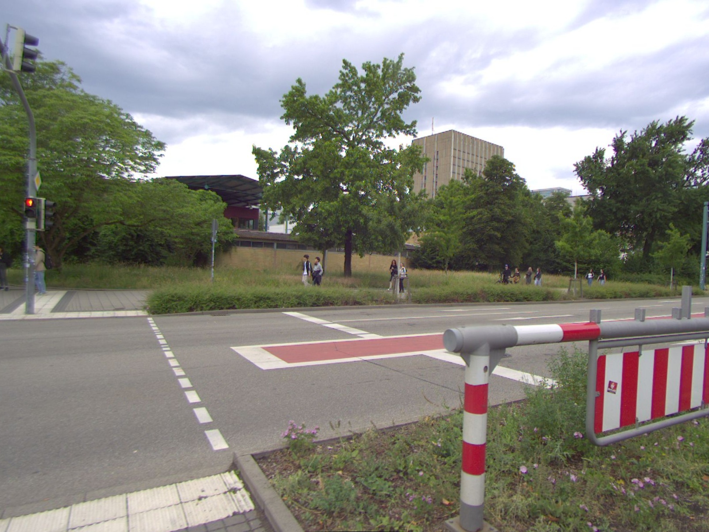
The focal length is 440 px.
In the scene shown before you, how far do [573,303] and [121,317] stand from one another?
18892 mm

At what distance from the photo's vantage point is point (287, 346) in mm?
8494

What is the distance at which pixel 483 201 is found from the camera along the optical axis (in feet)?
136

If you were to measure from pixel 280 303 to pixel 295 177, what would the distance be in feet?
46.2

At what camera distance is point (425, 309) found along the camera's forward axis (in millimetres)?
16311

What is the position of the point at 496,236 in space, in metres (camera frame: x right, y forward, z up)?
(13.24, 40.25, 2.67)

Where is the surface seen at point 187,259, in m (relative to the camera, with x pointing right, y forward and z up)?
(-10.21, 26.89, 0.38)

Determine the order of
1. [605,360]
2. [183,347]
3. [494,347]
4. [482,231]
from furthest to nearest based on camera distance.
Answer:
[482,231] > [494,347] > [183,347] > [605,360]

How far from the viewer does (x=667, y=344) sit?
10.5ft

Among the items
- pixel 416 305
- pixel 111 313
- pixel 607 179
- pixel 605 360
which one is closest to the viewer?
pixel 605 360

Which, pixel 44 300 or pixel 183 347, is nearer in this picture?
pixel 183 347

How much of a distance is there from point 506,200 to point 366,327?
3125 cm

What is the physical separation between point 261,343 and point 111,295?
10484 mm

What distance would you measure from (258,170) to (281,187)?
1.84 metres

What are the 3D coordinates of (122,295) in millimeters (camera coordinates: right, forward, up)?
(-8690, 16535, -1052)

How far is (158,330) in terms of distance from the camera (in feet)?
33.1

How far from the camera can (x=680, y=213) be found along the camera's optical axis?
48.0 m

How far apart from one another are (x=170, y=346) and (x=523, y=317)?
35.8ft

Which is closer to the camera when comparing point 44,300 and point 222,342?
point 222,342

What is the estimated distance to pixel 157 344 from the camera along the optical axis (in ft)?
27.6

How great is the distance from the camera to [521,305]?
19337 mm

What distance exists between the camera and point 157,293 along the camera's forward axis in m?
13.7

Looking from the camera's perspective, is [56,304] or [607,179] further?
[607,179]
